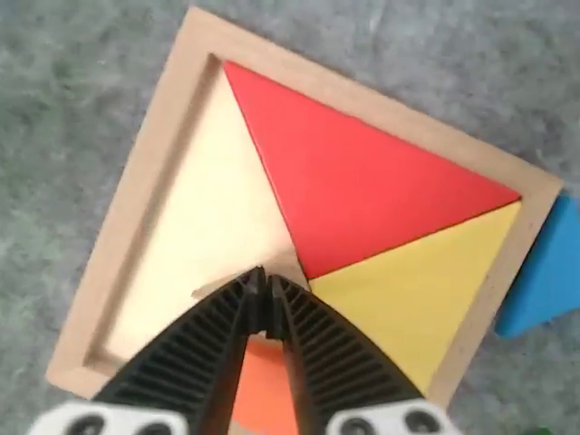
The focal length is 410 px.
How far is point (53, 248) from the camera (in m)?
0.132
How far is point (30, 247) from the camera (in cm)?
13.2
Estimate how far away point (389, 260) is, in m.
0.125
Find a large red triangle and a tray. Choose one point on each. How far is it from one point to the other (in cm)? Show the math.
Large red triangle: at (353, 173), depth ≈ 12.2 cm
Tray: at (155, 154), depth ≈ 12.0 cm
Offset across the image ≈ 5.8 cm
Depth offset = 12.2 − 12.0 = 0.2 cm
Straight-line distance = √(offset across the image² + depth offset²) = √(5.8² + 0.2²) = 5.8 cm
